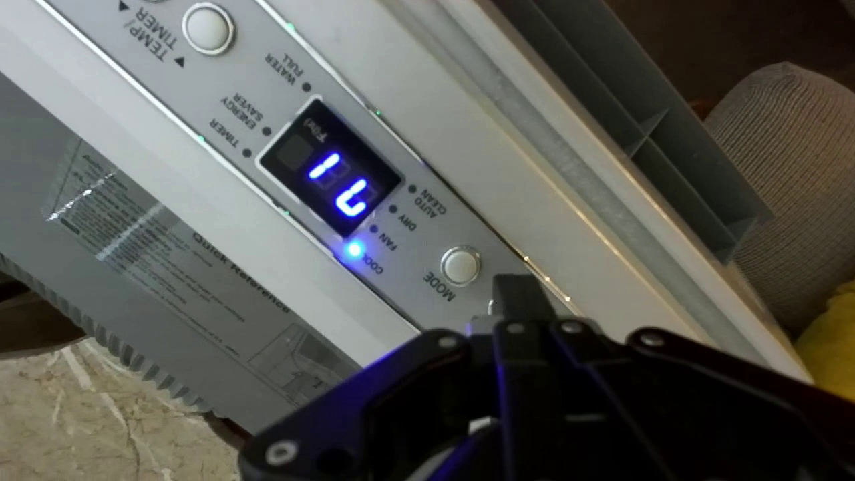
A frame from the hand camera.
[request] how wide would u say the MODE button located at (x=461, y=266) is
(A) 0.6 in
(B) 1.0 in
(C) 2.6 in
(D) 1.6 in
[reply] A
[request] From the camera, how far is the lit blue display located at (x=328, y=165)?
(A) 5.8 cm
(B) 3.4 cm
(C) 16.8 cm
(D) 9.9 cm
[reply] C
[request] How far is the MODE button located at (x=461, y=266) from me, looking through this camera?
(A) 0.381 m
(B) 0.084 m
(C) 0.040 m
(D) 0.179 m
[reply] D
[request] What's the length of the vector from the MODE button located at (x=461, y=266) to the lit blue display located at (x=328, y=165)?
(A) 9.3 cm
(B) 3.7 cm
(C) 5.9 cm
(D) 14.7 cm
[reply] C
